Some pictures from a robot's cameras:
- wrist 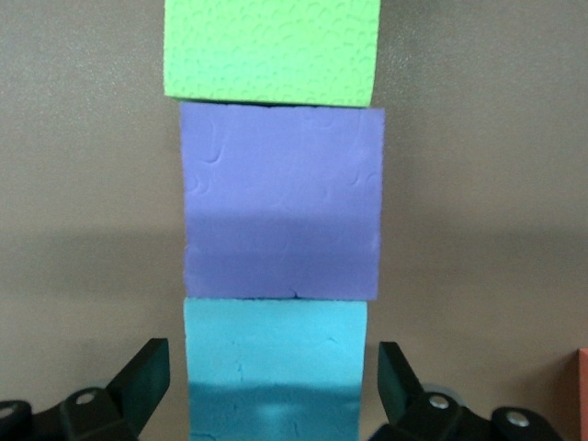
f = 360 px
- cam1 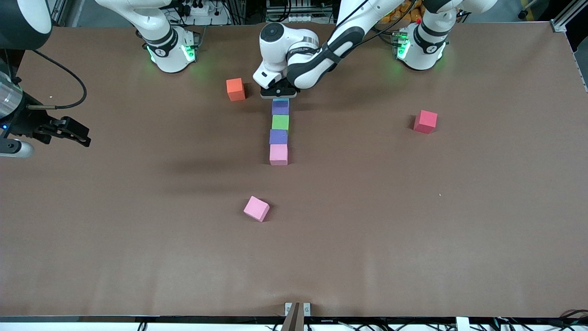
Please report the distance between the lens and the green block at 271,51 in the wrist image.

0.103m

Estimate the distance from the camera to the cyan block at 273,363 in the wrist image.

0.119m

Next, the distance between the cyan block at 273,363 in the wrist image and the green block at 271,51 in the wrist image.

0.098m

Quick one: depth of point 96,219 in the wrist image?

0.168m

